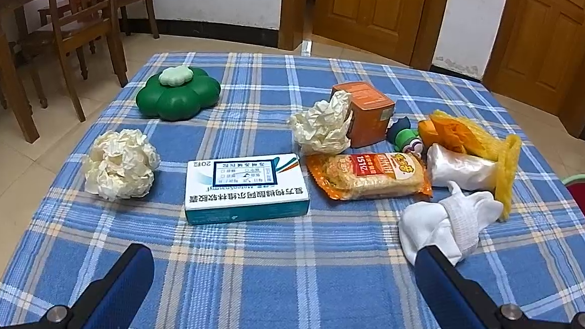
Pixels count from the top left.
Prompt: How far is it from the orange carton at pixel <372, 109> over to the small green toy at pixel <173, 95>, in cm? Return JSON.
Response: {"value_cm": 20.0}

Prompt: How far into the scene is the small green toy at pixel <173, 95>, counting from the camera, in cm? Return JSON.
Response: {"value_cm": 30.6}

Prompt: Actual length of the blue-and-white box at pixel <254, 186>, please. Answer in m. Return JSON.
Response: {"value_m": 0.088}

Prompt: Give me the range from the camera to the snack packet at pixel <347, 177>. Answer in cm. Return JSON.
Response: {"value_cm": 24.0}

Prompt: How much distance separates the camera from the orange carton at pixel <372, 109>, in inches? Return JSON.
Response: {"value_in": 10.7}

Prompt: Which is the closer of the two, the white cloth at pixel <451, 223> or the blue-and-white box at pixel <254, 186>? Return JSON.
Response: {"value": "white cloth"}

